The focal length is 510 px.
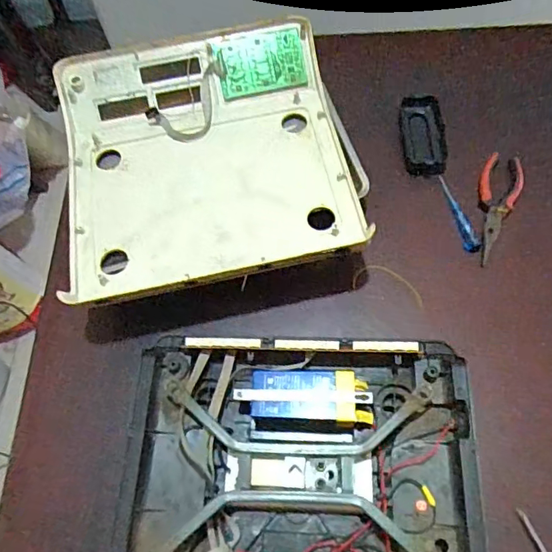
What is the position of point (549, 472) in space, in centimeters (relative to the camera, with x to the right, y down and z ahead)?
(26.8, 19.3, 49.7)

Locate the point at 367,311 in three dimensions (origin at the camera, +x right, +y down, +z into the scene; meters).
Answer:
(0.105, 0.040, 0.586)

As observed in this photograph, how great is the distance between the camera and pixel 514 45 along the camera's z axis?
711 mm

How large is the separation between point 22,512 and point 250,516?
23.4cm

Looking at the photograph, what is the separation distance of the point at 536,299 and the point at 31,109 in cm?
156.0

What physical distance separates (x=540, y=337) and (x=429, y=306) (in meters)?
0.12

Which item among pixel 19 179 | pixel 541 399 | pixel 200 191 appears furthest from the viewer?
pixel 19 179

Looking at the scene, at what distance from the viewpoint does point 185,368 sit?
0.53 meters

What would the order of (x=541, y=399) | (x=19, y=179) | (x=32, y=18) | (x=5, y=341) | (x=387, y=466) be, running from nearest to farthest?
(x=387, y=466) < (x=541, y=399) < (x=5, y=341) < (x=19, y=179) < (x=32, y=18)

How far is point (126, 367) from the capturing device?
576 mm

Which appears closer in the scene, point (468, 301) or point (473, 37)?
point (468, 301)

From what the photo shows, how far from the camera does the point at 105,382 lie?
57.2cm

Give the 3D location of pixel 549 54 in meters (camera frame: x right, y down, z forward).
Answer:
(0.374, -0.303, 0.692)

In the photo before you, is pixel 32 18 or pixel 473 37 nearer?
pixel 473 37

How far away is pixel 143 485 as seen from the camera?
47.5 cm

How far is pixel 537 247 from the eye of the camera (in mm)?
597

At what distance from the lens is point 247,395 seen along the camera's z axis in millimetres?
491

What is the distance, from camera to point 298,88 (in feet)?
2.20

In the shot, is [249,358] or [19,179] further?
[19,179]

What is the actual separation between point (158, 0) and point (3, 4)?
28.04 inches

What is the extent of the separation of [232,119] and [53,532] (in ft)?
1.71

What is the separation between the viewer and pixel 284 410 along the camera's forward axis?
48.6 centimetres

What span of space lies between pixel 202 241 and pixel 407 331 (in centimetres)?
25.3
